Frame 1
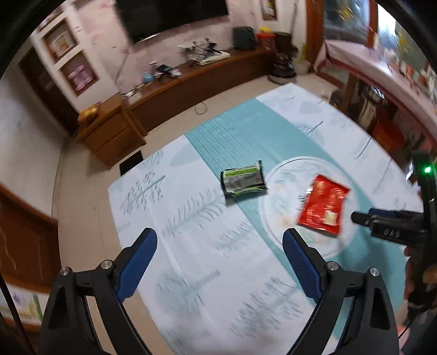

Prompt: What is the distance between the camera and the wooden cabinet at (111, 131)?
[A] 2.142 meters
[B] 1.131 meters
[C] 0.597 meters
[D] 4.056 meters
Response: [B]

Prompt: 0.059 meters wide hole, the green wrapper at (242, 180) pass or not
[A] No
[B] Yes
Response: [B]

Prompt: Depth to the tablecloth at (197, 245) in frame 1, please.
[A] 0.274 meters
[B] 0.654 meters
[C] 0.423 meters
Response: [A]

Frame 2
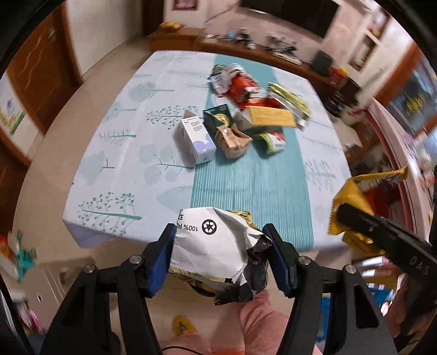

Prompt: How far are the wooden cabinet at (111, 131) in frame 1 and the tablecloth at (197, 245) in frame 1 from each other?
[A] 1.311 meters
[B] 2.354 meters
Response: [A]

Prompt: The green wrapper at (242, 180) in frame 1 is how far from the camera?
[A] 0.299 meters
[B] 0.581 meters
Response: [A]

